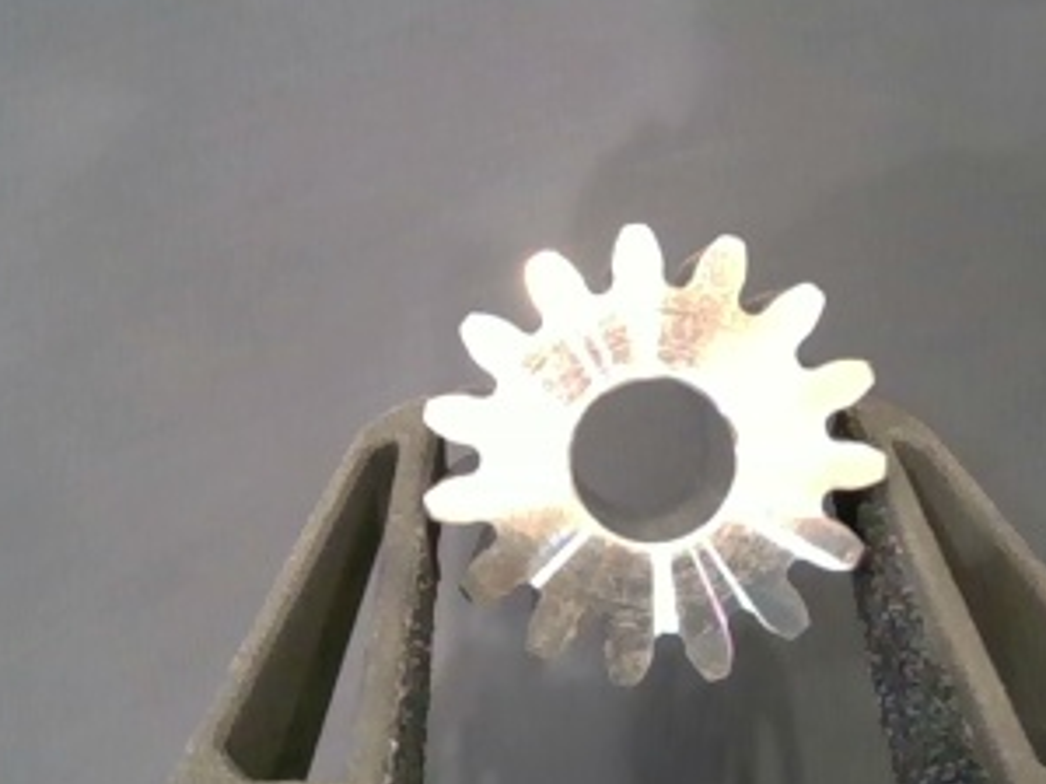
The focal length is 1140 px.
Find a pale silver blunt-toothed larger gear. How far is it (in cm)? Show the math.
Location: (641, 330)
Opposite edges: (538, 258), (746, 611)
Apparent span = sqrt((746 - 538)^2 + (611 - 258)^2) = 410 px
Physical span: about 3.7 cm
Distance = focal length * physical span / apparent span = 1140 * 3.7 / 410 = 10.3 cm
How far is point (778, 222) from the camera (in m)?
0.183
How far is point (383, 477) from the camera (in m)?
0.105
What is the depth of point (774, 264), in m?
0.183
